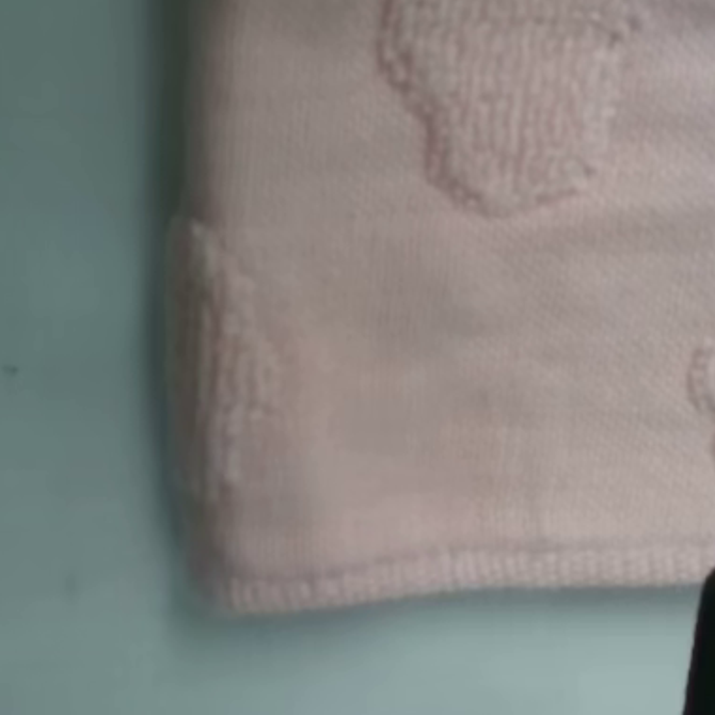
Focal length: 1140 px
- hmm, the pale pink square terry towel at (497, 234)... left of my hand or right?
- Right.
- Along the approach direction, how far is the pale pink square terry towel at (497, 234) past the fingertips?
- 40mm.
